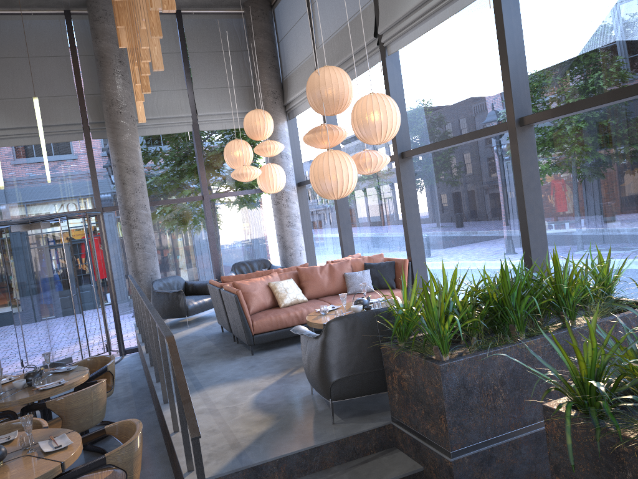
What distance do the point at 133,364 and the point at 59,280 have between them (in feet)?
5.78

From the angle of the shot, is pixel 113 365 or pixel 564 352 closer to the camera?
pixel 564 352

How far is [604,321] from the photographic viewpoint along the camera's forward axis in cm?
352

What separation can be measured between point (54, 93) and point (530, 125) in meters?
7.72

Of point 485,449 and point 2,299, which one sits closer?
point 485,449

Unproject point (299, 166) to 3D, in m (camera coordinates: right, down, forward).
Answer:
(-0.36, -1.36, 10.38)

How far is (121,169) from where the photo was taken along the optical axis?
9037 mm

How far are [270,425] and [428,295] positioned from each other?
1621 millimetres

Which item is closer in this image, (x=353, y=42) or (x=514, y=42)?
(x=514, y=42)

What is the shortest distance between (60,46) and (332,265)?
6107 millimetres

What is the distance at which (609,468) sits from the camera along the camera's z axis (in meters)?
2.07

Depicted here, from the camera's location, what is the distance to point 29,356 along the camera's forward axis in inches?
348

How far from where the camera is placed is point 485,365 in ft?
10.5

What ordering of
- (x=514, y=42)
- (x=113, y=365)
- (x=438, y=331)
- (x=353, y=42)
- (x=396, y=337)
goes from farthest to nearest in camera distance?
(x=353, y=42)
(x=113, y=365)
(x=514, y=42)
(x=396, y=337)
(x=438, y=331)

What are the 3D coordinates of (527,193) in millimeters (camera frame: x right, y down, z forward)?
(1828, -402, 4846)

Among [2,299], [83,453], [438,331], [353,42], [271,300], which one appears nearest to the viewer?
[438,331]

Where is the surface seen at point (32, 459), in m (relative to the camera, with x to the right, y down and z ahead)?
(-1.77, 1.35, 3.41)

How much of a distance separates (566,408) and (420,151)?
4.52 meters

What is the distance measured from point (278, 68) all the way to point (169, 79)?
77.0 inches

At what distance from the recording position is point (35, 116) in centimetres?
901

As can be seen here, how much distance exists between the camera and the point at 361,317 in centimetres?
385

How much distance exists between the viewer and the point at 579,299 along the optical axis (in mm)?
3598

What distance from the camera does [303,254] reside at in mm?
10203
